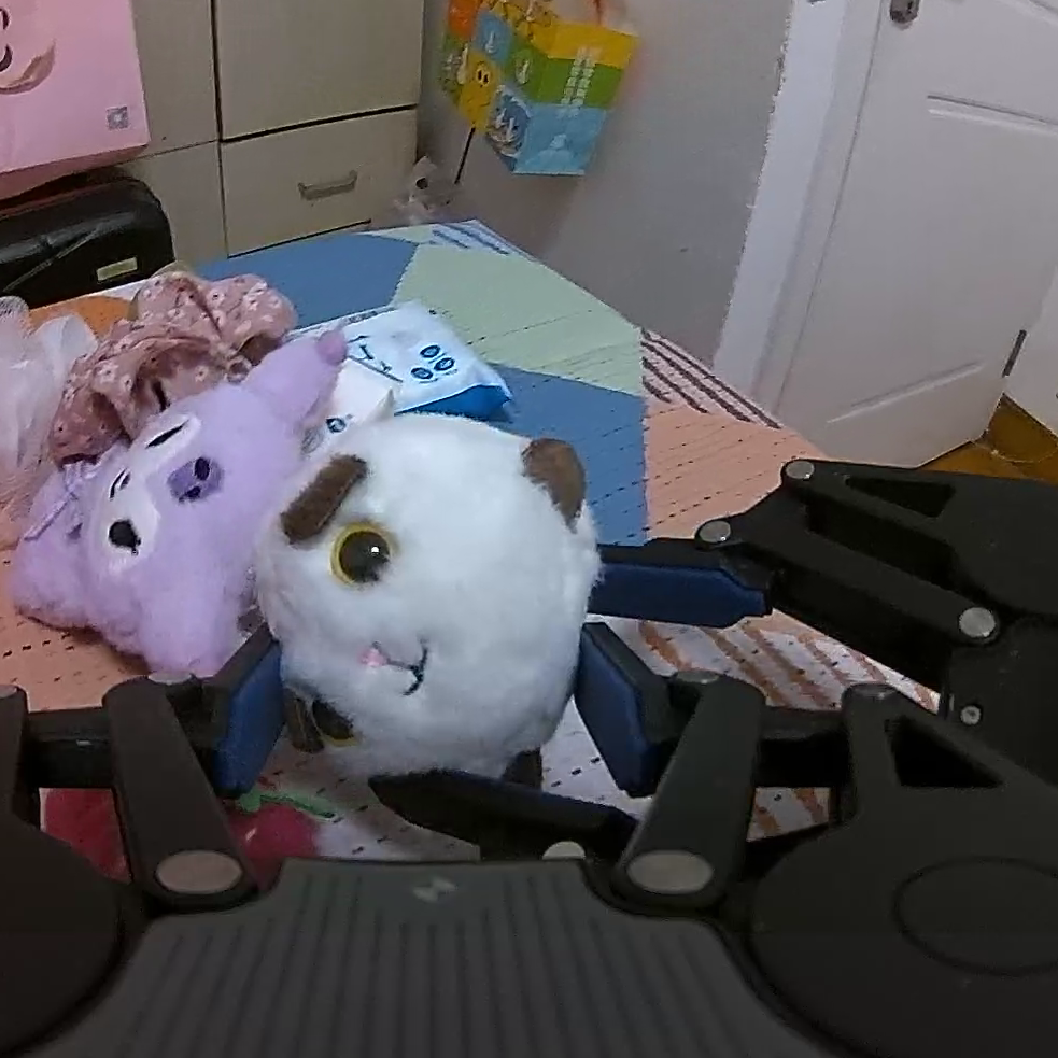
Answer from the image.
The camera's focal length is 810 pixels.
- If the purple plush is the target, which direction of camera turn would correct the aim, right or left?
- Left
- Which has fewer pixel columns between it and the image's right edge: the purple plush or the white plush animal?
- The white plush animal
